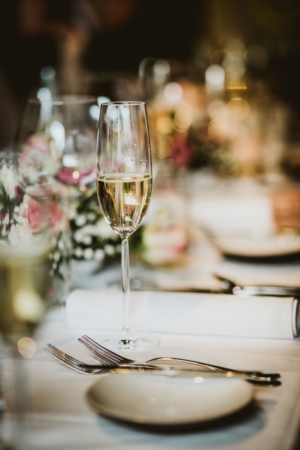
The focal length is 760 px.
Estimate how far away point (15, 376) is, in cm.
65.1
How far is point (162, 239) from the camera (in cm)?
100.3
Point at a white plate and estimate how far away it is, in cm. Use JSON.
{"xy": [167, 397], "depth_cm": 58.0}
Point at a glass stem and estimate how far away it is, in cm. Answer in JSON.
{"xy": [125, 283], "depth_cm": 71.7}
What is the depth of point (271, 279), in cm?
91.6
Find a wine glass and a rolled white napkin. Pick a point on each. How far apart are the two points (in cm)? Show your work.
Wine glass: at (125, 193), depth ~ 73.1 cm
Rolled white napkin: at (187, 312), depth ~ 75.6 cm
Offset in the image plane ~ 13.2 cm
Depth offset = 75.6 - 73.1 = 2.5 cm
Total distance = sqrt(offset in the image plane**2 + depth offset**2) = sqrt(13.2**2 + 2.5**2) = 13.4 cm
